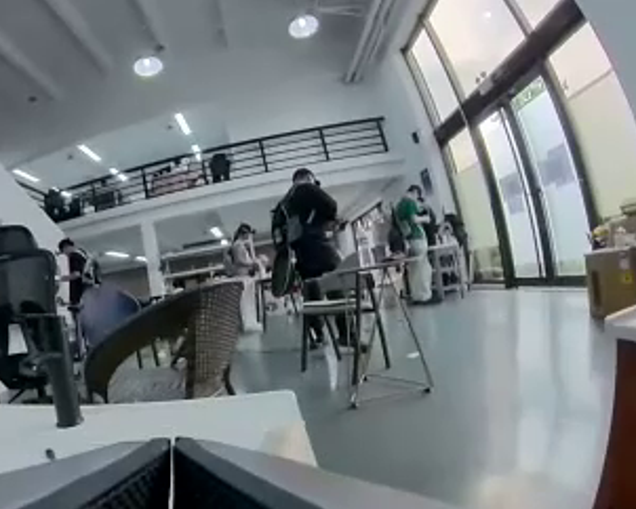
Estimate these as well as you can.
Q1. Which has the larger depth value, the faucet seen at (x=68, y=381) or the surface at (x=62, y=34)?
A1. the surface at (x=62, y=34)

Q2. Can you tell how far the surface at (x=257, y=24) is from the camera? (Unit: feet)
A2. 18.6 feet

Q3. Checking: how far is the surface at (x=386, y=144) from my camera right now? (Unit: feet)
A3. 22.7 feet

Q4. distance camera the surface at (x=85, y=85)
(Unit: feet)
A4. 17.8 feet

